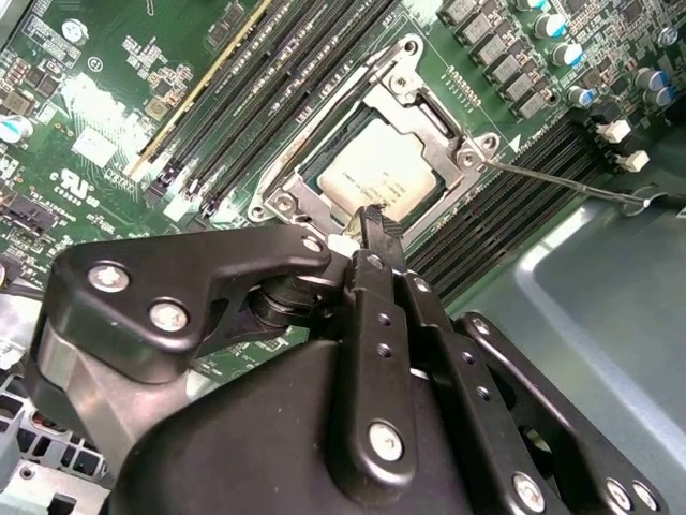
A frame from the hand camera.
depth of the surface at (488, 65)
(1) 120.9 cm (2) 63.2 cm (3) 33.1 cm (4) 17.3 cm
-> (4) 17.3 cm
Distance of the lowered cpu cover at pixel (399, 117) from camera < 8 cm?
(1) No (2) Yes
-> (1) No
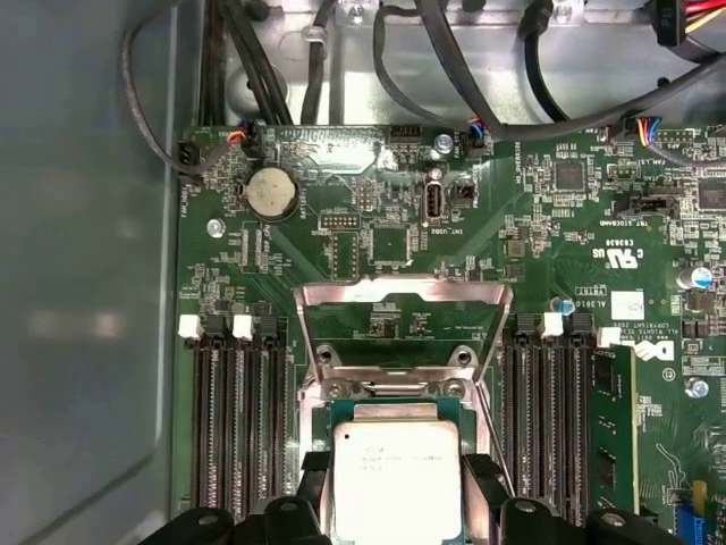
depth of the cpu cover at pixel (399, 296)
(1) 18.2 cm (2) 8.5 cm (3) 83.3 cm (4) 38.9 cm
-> (1) 18.2 cm
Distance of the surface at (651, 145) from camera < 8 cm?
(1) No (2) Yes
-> (1) No
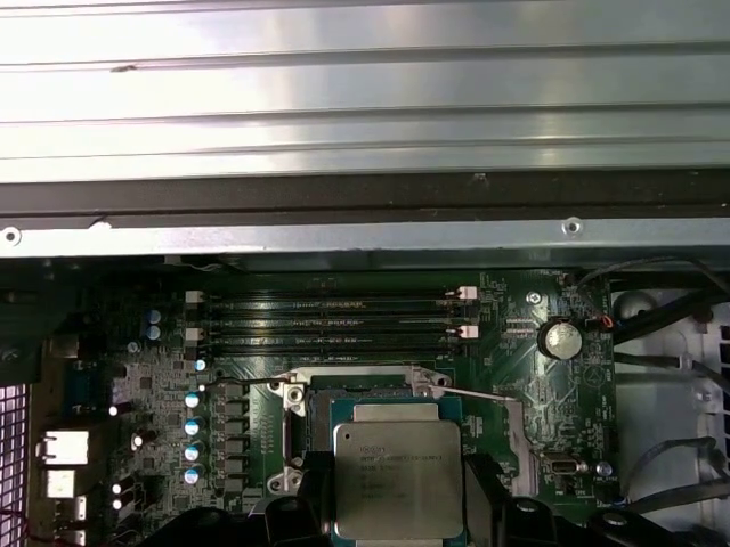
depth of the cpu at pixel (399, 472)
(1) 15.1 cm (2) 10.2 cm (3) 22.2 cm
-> (1) 15.1 cm
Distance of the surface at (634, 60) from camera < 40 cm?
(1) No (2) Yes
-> (2) Yes
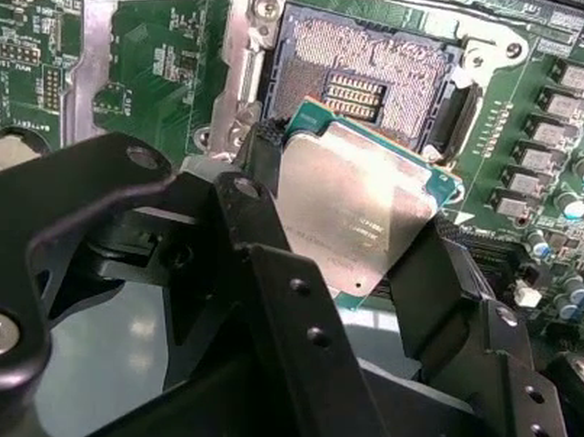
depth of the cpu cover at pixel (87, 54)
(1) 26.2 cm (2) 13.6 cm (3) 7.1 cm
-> (2) 13.6 cm
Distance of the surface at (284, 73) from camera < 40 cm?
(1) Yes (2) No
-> (1) Yes
